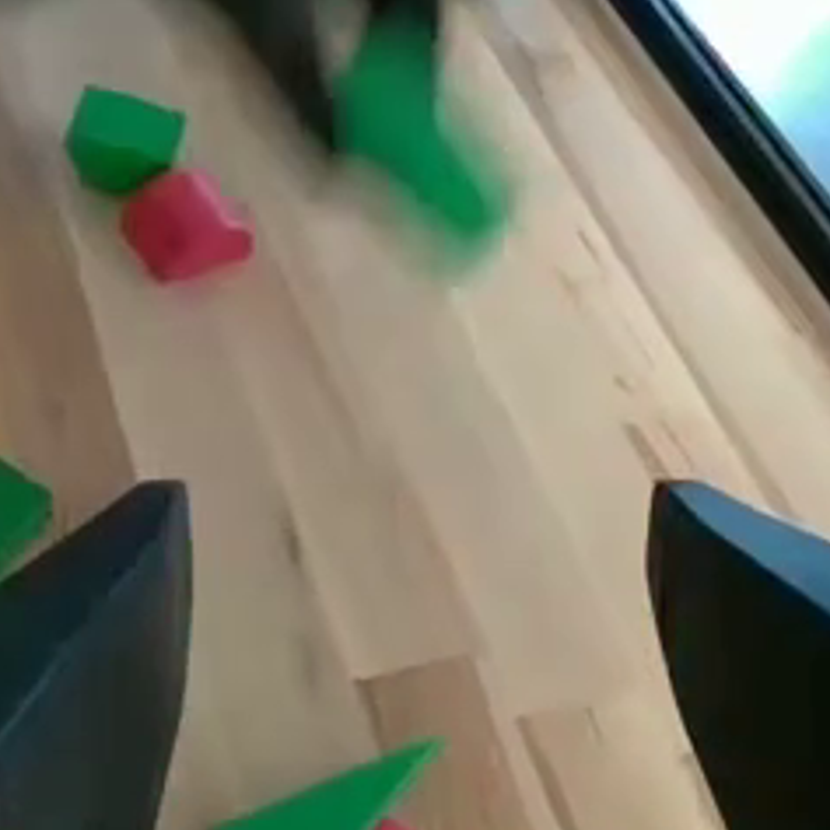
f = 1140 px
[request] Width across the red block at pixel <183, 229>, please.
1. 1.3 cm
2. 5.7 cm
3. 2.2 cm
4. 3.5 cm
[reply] 4.
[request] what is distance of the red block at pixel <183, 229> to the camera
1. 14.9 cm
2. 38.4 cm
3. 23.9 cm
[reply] 2.
